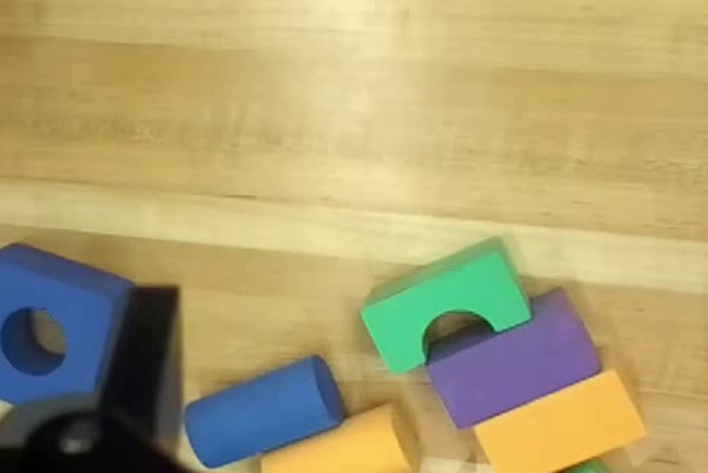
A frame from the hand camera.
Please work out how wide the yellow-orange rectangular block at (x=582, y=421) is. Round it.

Approximately 3cm

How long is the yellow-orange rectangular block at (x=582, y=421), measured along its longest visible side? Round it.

Approximately 7cm

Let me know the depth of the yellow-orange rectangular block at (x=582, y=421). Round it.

Approximately 52cm

